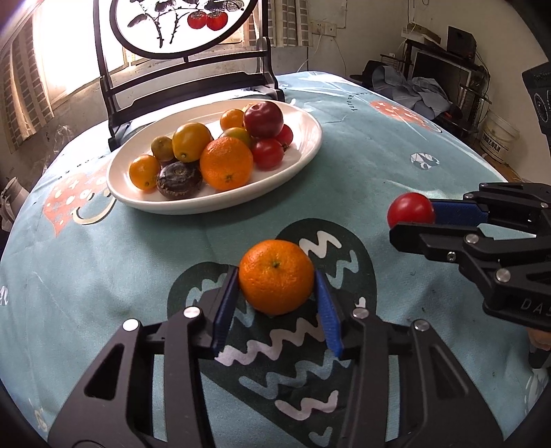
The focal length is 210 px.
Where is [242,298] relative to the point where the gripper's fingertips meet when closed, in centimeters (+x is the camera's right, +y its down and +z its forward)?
(-2.1, 1.6, -0.4)

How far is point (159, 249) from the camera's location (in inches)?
5.88

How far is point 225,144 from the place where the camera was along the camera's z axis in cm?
16.1

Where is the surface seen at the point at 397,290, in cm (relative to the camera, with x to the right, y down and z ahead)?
(8.6, 5.1, 12.6)

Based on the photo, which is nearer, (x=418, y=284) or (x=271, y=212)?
(x=418, y=284)

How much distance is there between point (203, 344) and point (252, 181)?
0.490 feet

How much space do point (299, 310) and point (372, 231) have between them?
0.088 meters

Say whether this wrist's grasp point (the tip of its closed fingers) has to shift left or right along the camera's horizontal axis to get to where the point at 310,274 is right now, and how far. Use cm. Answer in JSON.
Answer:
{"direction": "right", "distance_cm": 1.9}

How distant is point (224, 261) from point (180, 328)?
8.0 centimetres

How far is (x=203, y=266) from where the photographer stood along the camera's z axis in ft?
0.460

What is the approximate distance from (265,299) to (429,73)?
161.3 centimetres

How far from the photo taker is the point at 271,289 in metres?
0.104

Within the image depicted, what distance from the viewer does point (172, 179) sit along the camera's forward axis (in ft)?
0.544

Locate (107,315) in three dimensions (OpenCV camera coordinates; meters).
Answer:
(-0.123, 0.071, 0.106)

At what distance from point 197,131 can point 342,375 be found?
8.25 inches

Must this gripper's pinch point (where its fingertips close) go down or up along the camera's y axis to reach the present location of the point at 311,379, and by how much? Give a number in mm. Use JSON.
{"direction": "down", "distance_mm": 55}

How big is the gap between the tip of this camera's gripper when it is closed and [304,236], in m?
0.041

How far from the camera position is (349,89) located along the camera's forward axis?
43.3 centimetres

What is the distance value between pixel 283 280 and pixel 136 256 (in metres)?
0.123

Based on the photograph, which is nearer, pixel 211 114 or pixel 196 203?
pixel 196 203

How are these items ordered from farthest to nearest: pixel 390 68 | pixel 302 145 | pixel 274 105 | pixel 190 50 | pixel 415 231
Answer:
pixel 390 68
pixel 190 50
pixel 302 145
pixel 274 105
pixel 415 231

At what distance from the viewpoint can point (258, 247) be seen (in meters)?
0.118

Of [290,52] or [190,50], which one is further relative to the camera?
[290,52]

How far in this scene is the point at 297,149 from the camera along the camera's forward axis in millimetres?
224

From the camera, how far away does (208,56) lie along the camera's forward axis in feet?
2.452

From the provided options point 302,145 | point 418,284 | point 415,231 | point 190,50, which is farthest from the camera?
point 190,50

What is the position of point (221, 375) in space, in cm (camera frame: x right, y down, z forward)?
(-3.1, 8.9, 9.3)
